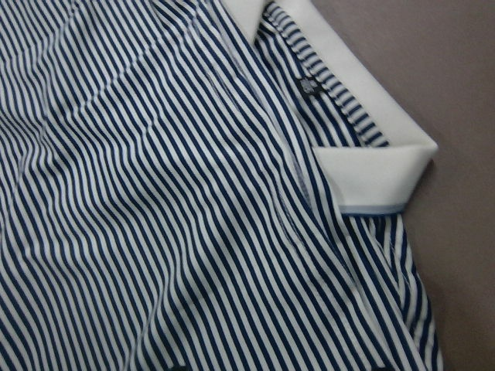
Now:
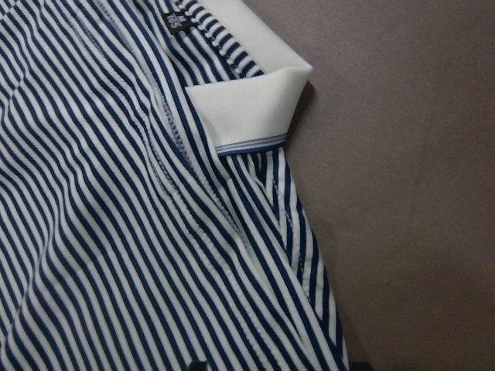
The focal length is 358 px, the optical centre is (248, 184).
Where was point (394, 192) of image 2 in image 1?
out of view
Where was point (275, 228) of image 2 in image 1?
[394, 289]
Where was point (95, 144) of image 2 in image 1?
[225, 188]
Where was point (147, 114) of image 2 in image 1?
[277, 169]
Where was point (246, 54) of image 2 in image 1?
[374, 125]
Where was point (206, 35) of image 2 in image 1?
[336, 102]
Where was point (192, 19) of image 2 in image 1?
[323, 86]
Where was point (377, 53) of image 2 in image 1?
out of view
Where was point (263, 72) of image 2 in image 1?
[389, 144]
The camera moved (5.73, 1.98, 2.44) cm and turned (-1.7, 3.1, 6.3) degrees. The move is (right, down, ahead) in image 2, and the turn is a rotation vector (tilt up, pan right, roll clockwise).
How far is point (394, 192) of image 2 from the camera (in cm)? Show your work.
Match in image 1: out of view, so can't triangulate
Depth by eye ≈ 16.3 cm
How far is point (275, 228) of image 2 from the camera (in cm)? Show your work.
Match in image 1: (394, 289)
Lens distortion: small
Without the rotation = (394, 289) rotated by (1.7, -3.1, -6.3) degrees = (381, 260)
Shift in x = 381 - 275 = 106 px
Pixels from centre = 381 - 248 = 133 px
Depth = (focal length * move right - pixels from centre * move ahead) / shift = (358 * 5.73 - 133 * 2.44) / 106 = (2051.34 - 324.52) / 106 = 1726.82 / 106 = 16.3 cm
